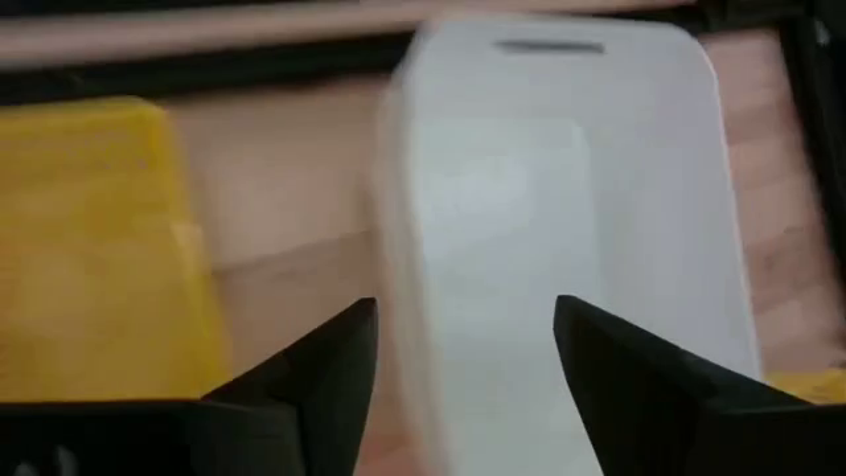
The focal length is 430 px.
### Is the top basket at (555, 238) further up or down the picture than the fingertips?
up

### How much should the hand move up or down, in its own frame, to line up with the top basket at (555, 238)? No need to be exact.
4 cm down

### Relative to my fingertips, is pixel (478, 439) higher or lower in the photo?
lower

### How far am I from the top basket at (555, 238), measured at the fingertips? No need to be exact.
20 cm

